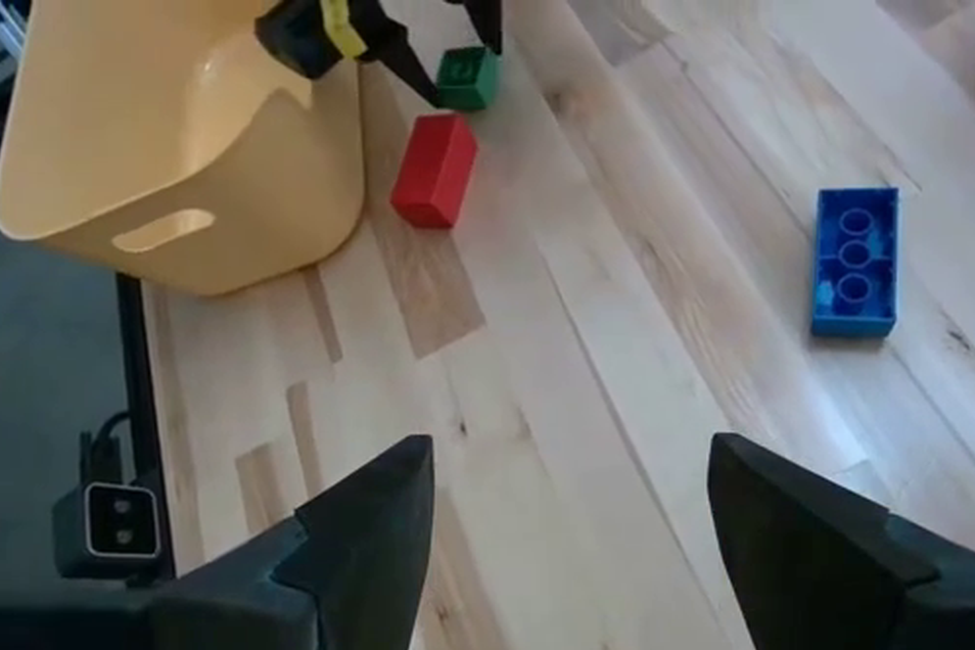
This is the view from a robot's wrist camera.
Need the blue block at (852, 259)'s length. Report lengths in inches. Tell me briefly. Estimated 2.7 inches.
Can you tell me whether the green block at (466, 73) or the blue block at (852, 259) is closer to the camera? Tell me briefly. The blue block.
